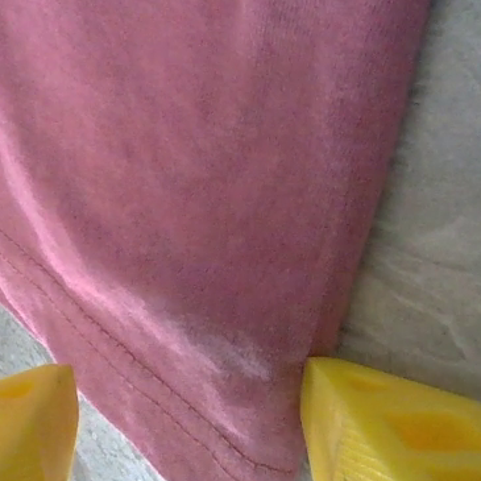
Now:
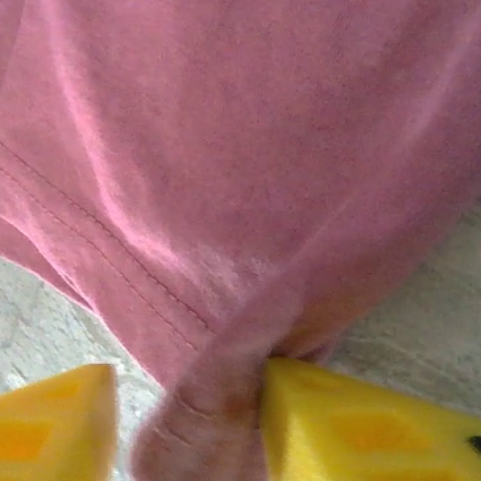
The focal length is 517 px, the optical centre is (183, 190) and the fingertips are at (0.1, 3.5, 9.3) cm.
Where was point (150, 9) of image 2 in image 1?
[63, 83]
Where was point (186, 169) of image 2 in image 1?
[103, 220]
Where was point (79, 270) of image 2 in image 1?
[34, 313]
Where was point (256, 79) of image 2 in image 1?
[149, 140]
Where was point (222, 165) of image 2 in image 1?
[130, 216]
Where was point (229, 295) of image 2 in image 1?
[146, 330]
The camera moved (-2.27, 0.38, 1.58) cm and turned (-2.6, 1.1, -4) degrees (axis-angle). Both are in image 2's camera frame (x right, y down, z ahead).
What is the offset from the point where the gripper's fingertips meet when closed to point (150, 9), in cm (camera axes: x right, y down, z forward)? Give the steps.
Same point in image 1: (63, 83)
Lens distortion: small
Without the rotation = (63, 83) rotated by (2.6, -1.1, 4) degrees = (60, 49)
Parallax in x = 60 - 150 = -90 px
Pixels from centre = 60 - 183 = -123 px
Depth = (focal length * move right - pixels from centre * move ahead) / parallax = (517 * (-2.27) - (-123) * 1.58) / (-90) = (-1173.59 - (-194.34)) / (-90) = -979.25 / (-90) = 10.9 cm
Right of the camera = (x - centre x) * depth / focal length = (150 - 183) * 10.9 / 517 = -0.7 cm
Down from the camera = (y - centre y) * depth / focal length = (9 - 190) * 10.9 / 517 = -3.8 cm
From the fingertips = (right, down, depth) - fingertips = (-0.7, -3.8, 10.9) - (0.1, 3.5, 9.3) = (-0.8, -7.3, 1.6) cm
Between the fingers? no
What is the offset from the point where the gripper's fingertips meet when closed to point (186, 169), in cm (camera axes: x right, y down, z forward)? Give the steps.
Same point in image 1: (103, 220)
Lens distortion: small
Without the rotation = (103, 220) rotated by (2.6, -1.1, 4) degrees = (92, 191)
Parallax in x = 92 - 186 = -94 px
Pixels from centre = 92 - 183 = -91 px
Depth = (focal length * move right - pixels from centre * move ahead) / parallax = (517 * (-2.27) - (-91) * 1.58) / (-94) = (-1173.59 - (-143.78)) / (-94) = -1029.81 / (-94) = 11.0 cm
Right of the camera = (x - centre x) * depth / focal length = (186 - 183) * 11.0 / 517 = 0.1 cm
Down from the camera = (y - centre y) * depth / focal length = (169 - 190) * 11.0 / 517 = -0.4 cm
From the fingertips = (right, down, depth) - fingertips = (0.1, -0.4, 11.0) - (0.1, 3.5, 9.3) = (0.0, -3.9, 1.7) cm
Between the fingers? no
